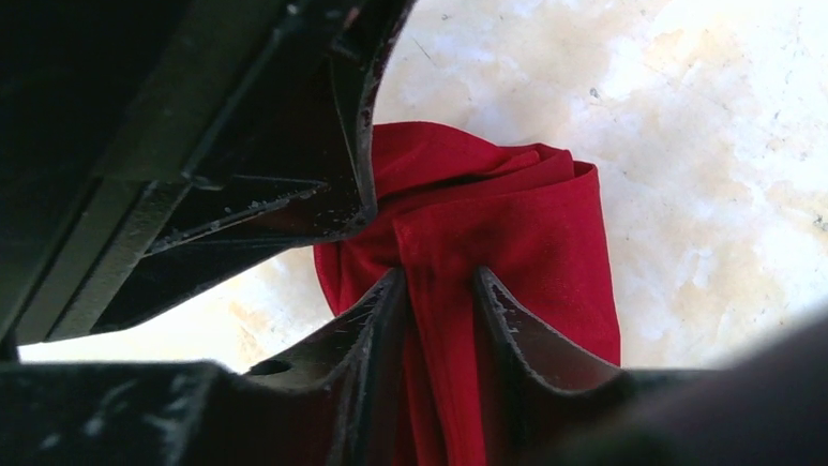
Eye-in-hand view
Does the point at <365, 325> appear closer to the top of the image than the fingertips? No.
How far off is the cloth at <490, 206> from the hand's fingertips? Around 28 millimeters, I'd say.
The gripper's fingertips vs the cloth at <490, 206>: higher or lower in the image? In the image, the gripper's fingertips appear lower than the cloth at <490, 206>.
